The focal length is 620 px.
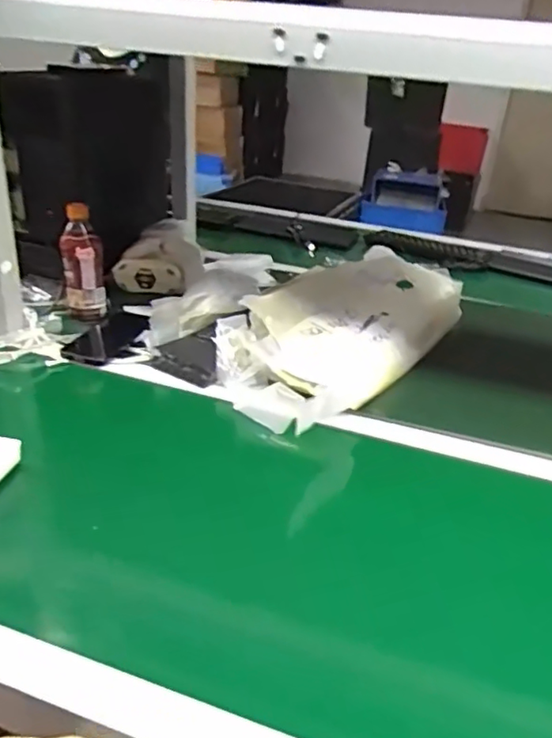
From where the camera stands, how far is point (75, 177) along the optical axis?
1.405 m

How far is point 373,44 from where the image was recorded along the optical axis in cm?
63.7

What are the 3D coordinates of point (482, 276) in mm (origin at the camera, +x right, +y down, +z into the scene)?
(524, -234, 1565)

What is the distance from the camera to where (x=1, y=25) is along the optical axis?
865 mm

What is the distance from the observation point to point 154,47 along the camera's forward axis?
774mm

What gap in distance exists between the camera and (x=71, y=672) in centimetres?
47.4

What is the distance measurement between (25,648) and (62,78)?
3.637 ft

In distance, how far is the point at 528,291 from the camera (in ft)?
4.947

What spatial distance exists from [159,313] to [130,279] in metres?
0.282

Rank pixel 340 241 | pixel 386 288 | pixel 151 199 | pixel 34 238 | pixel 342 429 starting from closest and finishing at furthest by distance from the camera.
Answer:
pixel 342 429 < pixel 386 288 < pixel 34 238 < pixel 151 199 < pixel 340 241

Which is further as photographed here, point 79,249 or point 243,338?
point 79,249

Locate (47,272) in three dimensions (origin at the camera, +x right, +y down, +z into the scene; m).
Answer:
(-0.454, -0.191, 1.264)

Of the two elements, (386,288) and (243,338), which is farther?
(386,288)

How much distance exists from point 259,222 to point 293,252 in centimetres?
21.1

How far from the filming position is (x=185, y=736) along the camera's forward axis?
1.386 feet

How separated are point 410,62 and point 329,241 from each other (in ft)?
3.587

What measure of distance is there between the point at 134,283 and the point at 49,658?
2.845 ft

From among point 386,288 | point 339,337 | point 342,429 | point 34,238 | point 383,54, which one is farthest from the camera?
point 34,238

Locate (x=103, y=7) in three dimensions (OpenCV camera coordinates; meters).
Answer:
(-0.208, -0.437, 0.776)

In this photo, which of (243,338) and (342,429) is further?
(243,338)

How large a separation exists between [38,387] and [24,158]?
2.099 ft

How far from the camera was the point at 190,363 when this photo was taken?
918 mm

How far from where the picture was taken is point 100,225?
149.7cm
